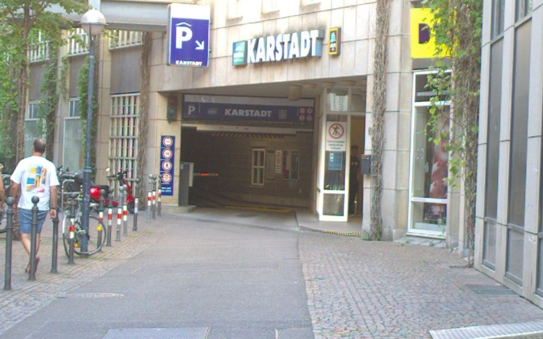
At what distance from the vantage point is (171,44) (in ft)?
166

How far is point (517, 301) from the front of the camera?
19675 mm

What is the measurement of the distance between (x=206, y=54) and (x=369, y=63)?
8.77 m

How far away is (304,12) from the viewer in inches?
1625

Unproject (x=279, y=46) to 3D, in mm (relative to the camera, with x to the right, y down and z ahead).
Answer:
(175, -2776, 42194)

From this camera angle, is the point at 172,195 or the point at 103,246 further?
the point at 172,195

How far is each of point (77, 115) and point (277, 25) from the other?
18295 mm

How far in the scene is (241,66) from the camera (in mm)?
45021

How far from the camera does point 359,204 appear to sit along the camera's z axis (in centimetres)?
4250

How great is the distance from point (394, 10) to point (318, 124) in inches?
566

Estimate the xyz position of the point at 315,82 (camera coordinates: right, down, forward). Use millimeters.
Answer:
(1007, -1989, 42469)

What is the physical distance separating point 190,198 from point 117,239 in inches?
734

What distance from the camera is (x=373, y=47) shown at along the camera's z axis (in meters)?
37.6

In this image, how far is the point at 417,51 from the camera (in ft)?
117

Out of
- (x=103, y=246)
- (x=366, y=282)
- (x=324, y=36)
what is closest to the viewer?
(x=366, y=282)

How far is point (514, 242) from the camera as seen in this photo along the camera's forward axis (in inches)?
903

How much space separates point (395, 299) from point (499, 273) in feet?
16.2

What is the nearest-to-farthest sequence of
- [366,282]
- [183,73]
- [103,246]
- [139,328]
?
1. [139,328]
2. [366,282]
3. [103,246]
4. [183,73]

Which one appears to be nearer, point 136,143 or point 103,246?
point 103,246

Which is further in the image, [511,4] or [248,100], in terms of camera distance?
[248,100]

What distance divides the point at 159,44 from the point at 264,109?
3374mm

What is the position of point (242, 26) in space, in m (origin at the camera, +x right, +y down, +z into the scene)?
(-0.71, -3.46, 45.13)

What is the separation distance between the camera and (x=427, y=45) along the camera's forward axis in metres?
35.7
